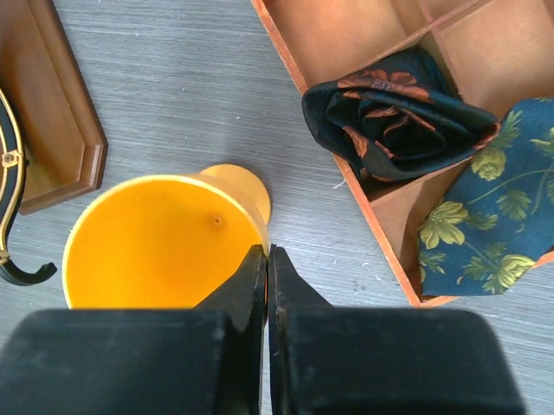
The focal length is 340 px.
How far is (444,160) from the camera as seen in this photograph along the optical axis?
0.189 meters

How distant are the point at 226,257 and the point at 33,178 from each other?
24.8 cm

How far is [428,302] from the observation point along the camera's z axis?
0.244 m

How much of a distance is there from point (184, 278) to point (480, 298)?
0.249 metres

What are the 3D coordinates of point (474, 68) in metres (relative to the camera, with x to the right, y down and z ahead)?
(0.147, -0.104, 0.245)

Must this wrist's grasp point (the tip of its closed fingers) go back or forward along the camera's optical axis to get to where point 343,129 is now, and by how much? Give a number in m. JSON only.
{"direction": "forward", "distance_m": 0.076}

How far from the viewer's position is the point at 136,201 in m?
0.145

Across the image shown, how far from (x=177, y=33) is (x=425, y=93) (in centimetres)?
20.8

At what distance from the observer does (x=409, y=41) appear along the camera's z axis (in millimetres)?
211

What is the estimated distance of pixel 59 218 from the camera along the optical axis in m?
0.339

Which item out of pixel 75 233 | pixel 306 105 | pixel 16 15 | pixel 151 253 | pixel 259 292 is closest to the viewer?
pixel 259 292

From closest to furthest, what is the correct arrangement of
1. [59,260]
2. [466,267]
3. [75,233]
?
[75,233]
[466,267]
[59,260]

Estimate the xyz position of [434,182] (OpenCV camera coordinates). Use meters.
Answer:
(0.126, -0.022, 0.264)

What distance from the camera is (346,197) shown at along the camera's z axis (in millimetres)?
285

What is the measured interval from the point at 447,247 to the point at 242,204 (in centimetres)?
17.9

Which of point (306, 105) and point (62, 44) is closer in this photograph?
point (306, 105)

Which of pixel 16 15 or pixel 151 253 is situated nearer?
pixel 151 253

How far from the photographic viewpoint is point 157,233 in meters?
0.167

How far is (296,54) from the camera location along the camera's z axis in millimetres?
265

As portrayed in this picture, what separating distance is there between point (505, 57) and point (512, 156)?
3.61 inches

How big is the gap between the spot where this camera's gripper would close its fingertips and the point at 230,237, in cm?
3.7

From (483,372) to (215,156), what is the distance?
11.12 inches

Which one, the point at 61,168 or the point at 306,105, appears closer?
the point at 306,105

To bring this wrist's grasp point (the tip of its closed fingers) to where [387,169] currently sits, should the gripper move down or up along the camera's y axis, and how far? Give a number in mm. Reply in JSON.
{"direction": "up", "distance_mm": 44}

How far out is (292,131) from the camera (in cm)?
28.1

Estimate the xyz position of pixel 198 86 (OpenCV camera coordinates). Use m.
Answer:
(-0.062, -0.105, 0.287)

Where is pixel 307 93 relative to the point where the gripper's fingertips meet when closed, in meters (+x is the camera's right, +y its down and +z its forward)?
(0.024, -0.089, 0.057)
